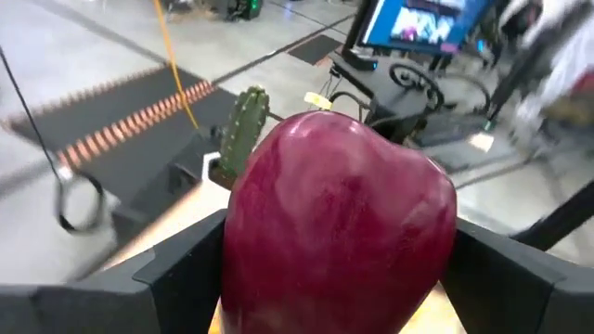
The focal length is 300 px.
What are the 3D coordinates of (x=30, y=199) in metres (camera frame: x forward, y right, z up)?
(1.495, -1.354, -0.152)

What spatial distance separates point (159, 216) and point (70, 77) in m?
2.302

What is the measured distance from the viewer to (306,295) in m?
0.074

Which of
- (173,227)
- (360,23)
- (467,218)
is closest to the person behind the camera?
(173,227)

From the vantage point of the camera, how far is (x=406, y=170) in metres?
0.077

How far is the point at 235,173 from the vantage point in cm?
62.7

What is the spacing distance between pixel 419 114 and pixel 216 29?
408.5cm

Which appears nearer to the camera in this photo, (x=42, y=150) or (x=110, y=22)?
(x=42, y=150)

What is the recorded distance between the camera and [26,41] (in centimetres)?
246.3

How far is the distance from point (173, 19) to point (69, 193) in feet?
9.758

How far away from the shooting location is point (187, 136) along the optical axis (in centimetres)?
215.7

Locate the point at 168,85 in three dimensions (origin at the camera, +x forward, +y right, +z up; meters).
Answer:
(2.602, -1.139, 0.730)

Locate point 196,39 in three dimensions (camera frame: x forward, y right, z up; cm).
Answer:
(344.2, -118.7, 150.1)

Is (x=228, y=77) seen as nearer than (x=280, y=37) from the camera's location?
Yes

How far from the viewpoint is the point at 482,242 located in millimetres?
75

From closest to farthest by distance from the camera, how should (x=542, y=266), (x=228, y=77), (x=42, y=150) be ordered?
(x=542, y=266)
(x=42, y=150)
(x=228, y=77)

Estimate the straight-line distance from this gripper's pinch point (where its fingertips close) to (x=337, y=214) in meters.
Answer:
0.040

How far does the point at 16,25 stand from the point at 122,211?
2849 millimetres

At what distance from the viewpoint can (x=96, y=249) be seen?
1.409 m

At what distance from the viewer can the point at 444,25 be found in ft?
4.436

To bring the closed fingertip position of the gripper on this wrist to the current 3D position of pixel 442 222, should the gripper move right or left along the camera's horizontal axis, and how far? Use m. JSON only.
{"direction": "right", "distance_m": 0.026}

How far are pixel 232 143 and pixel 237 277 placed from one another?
503 millimetres

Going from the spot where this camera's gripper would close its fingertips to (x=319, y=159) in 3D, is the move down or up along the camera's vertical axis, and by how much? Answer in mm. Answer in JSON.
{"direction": "up", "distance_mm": 22}

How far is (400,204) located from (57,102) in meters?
2.633

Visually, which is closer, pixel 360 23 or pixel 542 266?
pixel 542 266

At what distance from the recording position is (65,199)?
4.592 feet

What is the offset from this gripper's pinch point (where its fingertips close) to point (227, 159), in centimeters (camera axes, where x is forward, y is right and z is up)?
(49.0, -15.3, 4.0)
